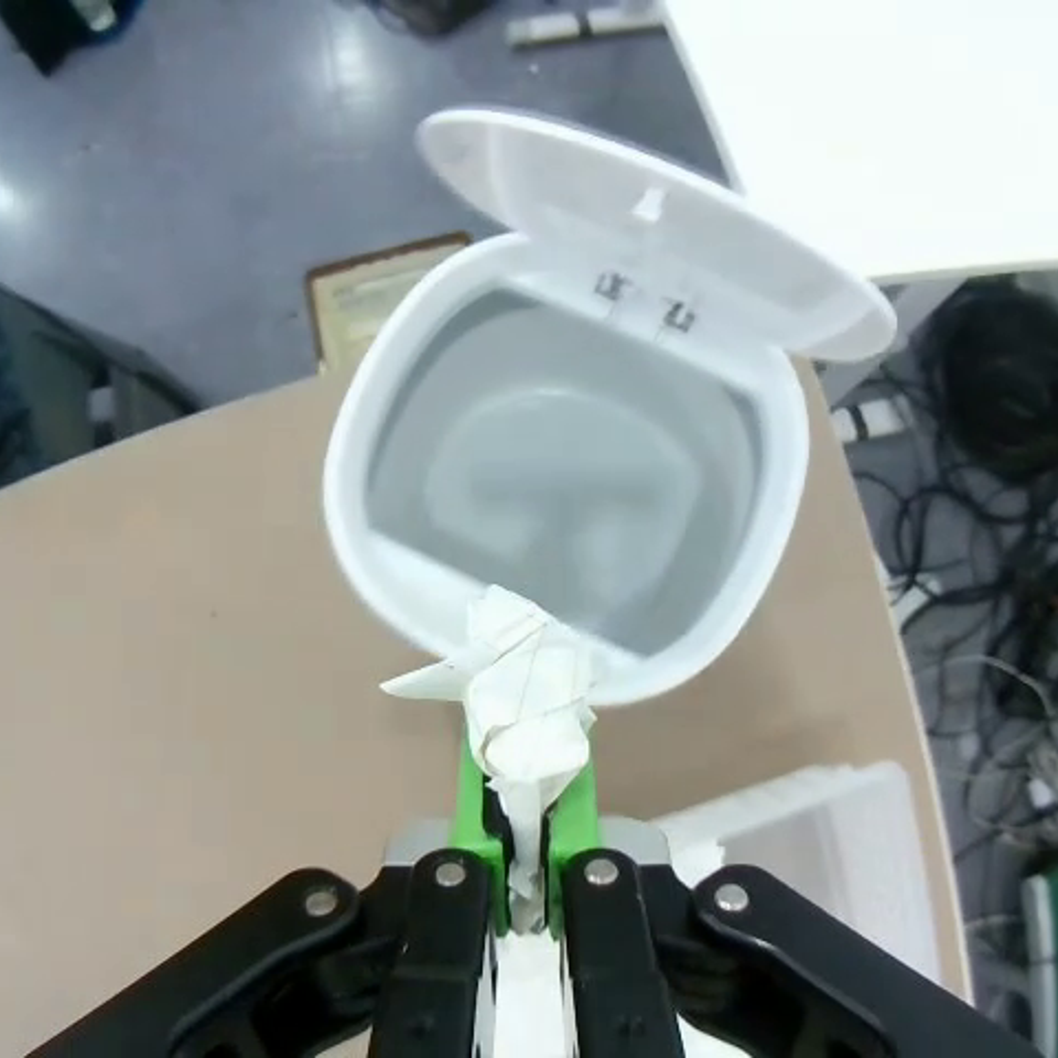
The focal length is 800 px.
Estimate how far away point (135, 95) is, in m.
1.361
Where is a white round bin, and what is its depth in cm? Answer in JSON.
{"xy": [571, 428], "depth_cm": 33.0}
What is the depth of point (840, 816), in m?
0.322
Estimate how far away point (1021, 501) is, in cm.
123.9
